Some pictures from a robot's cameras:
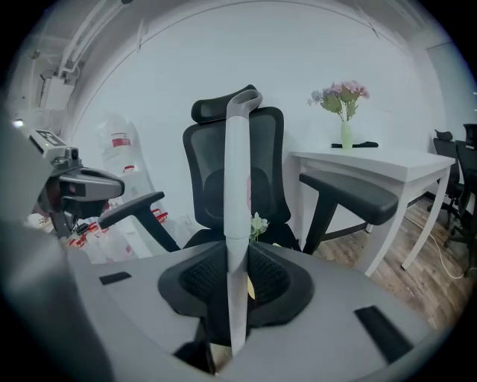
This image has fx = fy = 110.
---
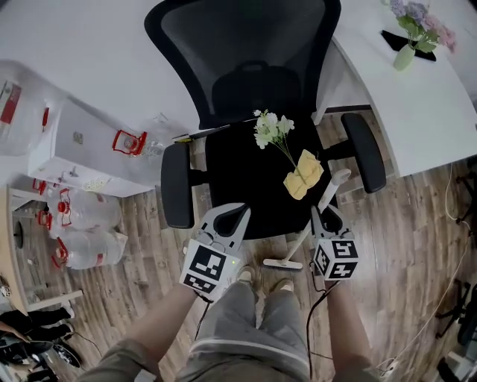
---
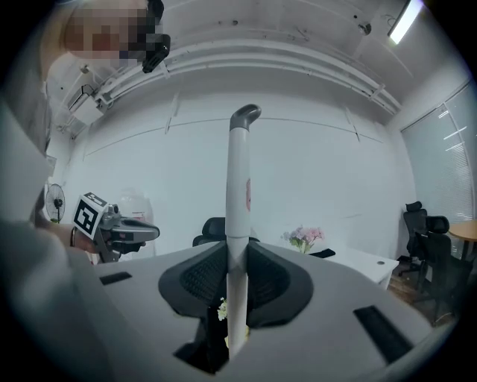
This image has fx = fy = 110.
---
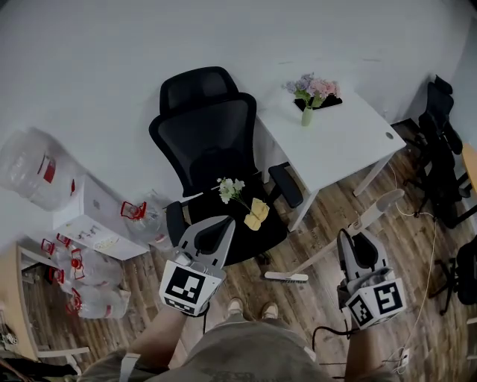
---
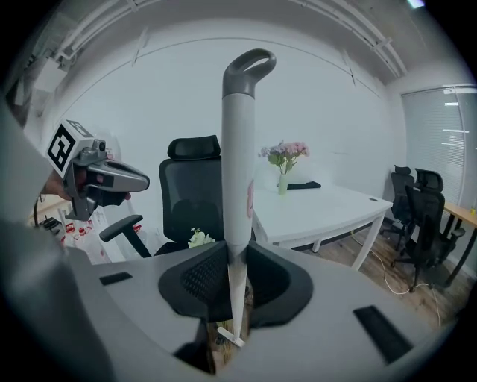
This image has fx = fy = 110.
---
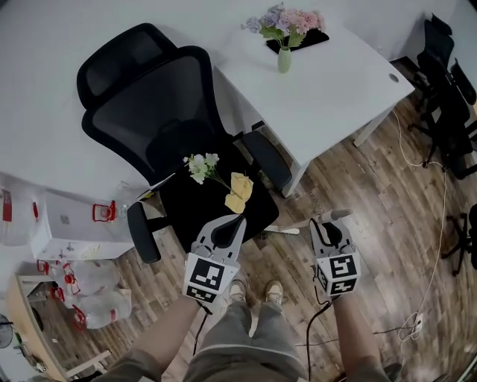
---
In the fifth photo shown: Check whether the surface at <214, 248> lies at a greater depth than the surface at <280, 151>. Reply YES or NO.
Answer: NO.
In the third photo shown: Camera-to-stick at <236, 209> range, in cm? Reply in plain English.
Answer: The camera depth at the stick at <236, 209> is 9.8 cm.
